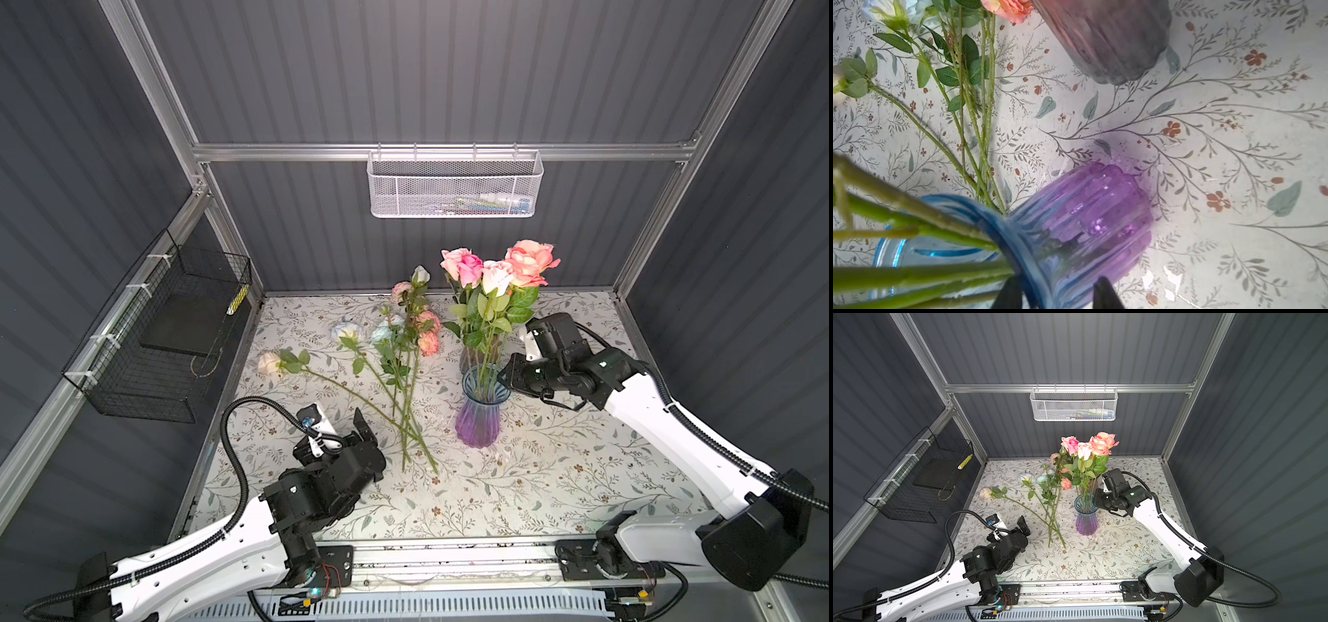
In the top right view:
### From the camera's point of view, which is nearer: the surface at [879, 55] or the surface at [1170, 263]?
the surface at [1170, 263]

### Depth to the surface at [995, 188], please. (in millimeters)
359 mm

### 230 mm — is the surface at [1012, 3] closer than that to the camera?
nope

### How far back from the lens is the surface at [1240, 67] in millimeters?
253 mm

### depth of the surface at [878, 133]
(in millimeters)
466 mm

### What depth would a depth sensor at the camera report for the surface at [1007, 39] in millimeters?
350 mm

